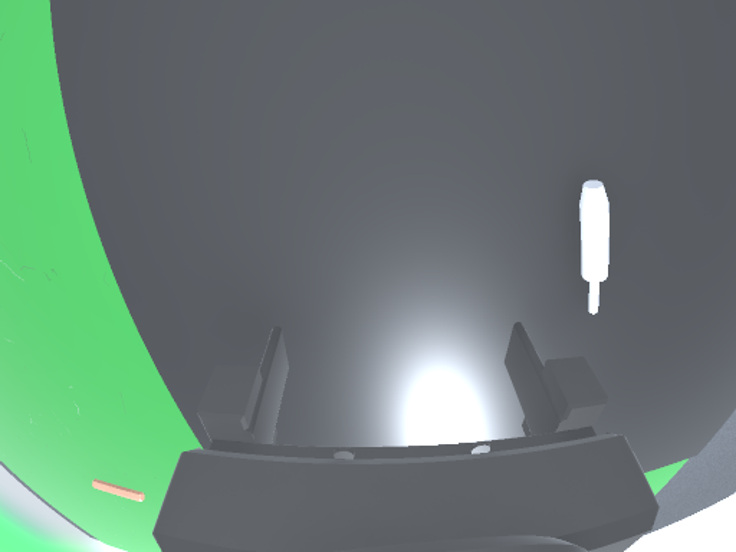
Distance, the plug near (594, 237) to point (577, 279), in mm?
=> Straight line: 25 millimetres.
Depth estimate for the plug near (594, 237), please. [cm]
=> Depth: 10.8 centimetres.
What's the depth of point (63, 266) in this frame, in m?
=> That's 0.129 metres.
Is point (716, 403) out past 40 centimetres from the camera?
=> Nope
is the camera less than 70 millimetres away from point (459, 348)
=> Nope
